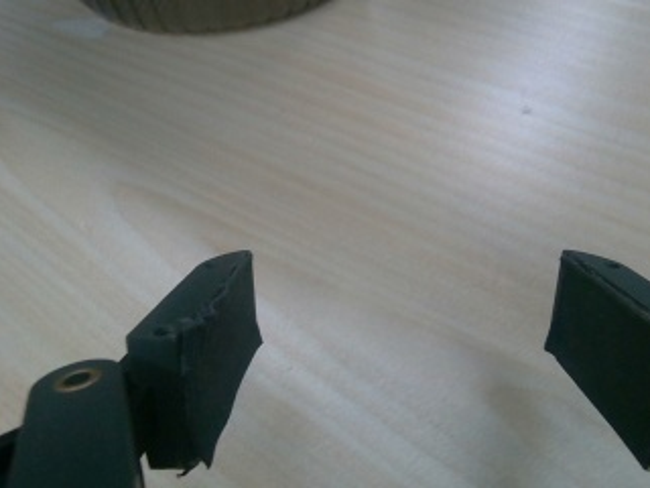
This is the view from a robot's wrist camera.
How far apart, point to point, are the spot at 583,222 and the spot at 9,362?
A: 11.0 cm B: 6.6 cm C: 18.3 cm D: 30.5 cm
=> C
Taking depth into account, what's the distance between the spot at 474,466 and the spot at 594,263?
A: 8.8 cm B: 13.2 cm C: 5.9 cm
=> C
Can you measure the spot at 196,240 to the spot at 569,27?
A: 10.5 cm B: 20.6 cm
=> B
Which is at a greater distance from the camera, the spot at 583,222 or the spot at 594,263?
A: the spot at 594,263 B: the spot at 583,222
=> B
please estimate depth for the spot at 9,362
A: 13.3 cm B: 3.8 cm C: 7.1 cm
=> A
Find the distance between the spot at 196,240 and the camera.
A: 31.4 cm B: 15.2 cm
=> B
How far is the spot at 596,381 from where the picture was taken?
A: 7.6 cm B: 4.5 cm
=> A
